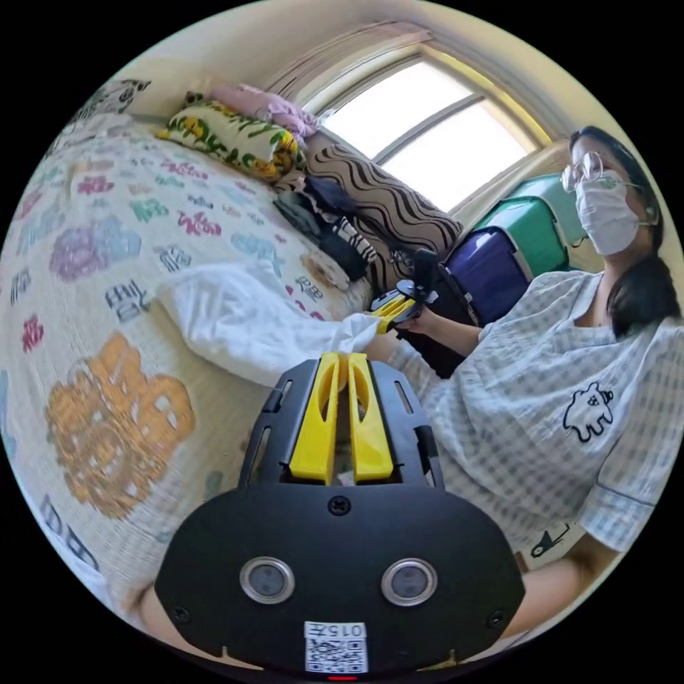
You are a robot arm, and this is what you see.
How far would I have to move to get from the point at column 516, row 272 to the point at column 192, row 218 in a straight line?
A. 131.4 inches
B. 67.0 inches
C. 47.8 inches
D. 93.8 inches
C

What depth would a depth sensor at the camera report for the point at column 177, row 397?
A. 4.0 inches
B. 1.2 inches
C. 2.2 inches
D. 7.3 inches
D

Depth to the point at column 192, row 218, please.
A. 13.3 inches
B. 27.7 inches
C. 6.4 inches
A

Along the optical axis, what's the offset from the point at column 255, row 264 to the point at column 254, row 191?
A. 21.8 inches
B. 12.0 inches
B

